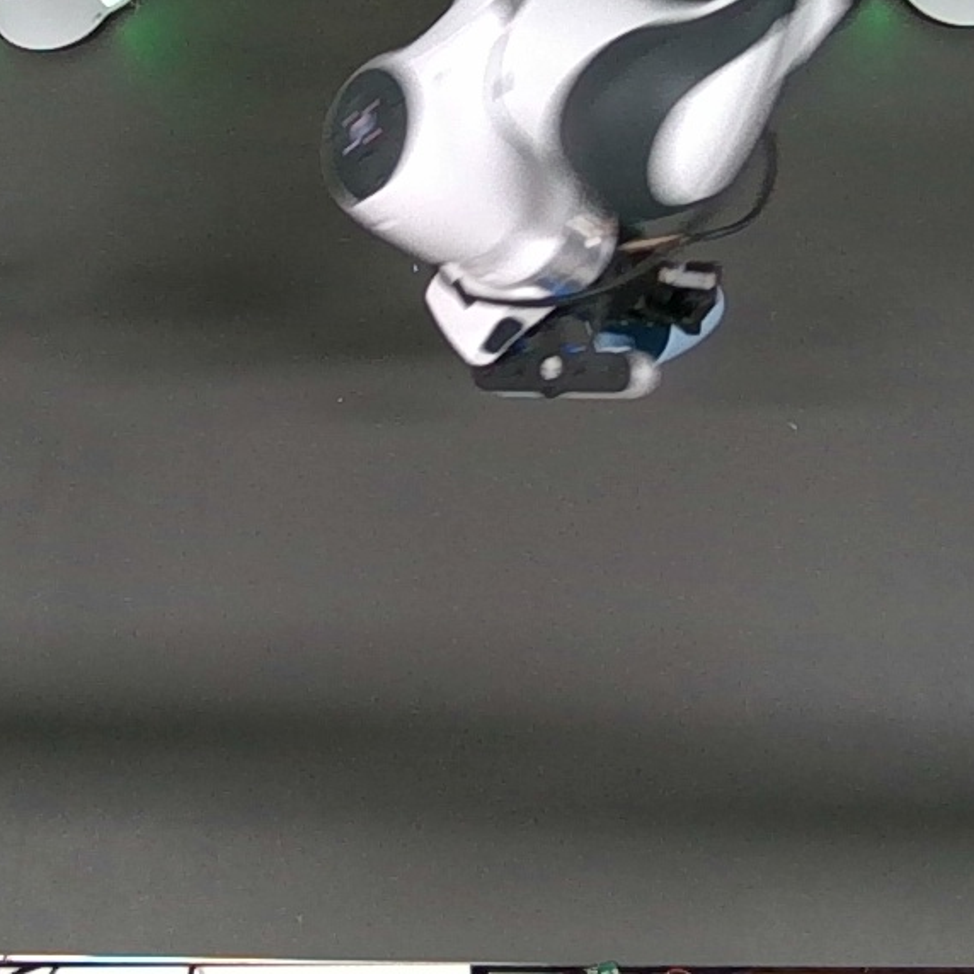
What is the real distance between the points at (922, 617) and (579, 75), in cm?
70.7
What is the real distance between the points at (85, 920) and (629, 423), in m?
0.65
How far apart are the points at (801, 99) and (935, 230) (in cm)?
20.0
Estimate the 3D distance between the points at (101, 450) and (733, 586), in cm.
62.4
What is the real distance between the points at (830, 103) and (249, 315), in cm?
66.0
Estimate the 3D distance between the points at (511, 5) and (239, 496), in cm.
65.6
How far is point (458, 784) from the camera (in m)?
0.98
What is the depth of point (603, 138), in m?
0.51
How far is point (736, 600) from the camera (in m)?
1.02
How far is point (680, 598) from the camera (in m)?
1.03
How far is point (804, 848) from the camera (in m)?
0.95
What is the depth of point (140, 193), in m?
1.20
